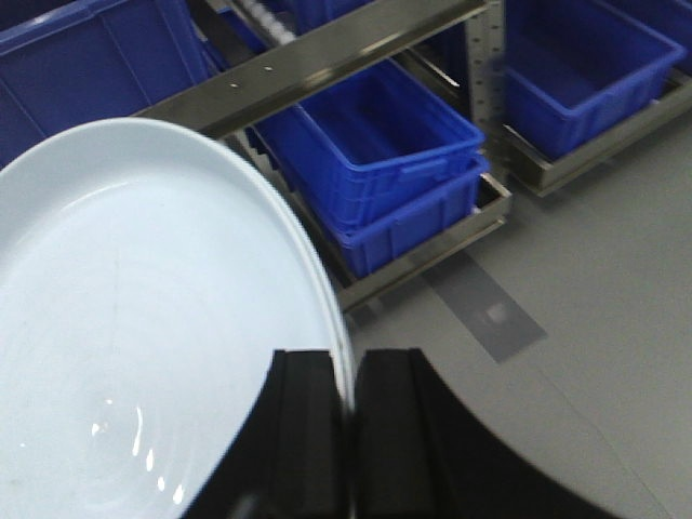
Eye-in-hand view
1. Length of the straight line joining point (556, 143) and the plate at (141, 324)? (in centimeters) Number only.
129.9
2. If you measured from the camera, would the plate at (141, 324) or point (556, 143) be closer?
plate at (141, 324)
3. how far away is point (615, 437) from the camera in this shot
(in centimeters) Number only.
103.0
